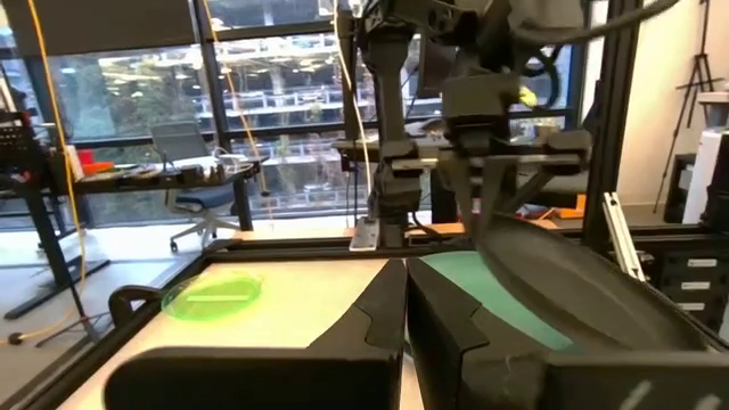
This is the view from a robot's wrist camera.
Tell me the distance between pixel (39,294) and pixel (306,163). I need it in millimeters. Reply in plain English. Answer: Pixel (39,294) and pixel (306,163) sit about 2052 mm from each other.
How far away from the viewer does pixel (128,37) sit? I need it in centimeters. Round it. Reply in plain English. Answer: From where the picture was taken, pixel (128,37) is about 284 cm away.
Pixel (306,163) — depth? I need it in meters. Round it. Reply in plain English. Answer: Pixel (306,163) has a depth from the camera of 3.27 m.
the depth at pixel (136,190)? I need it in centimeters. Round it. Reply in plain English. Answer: Pixel (136,190) appears at a camera distance of 188 cm.
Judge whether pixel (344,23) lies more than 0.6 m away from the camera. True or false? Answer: True.
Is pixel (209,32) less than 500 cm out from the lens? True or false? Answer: True.
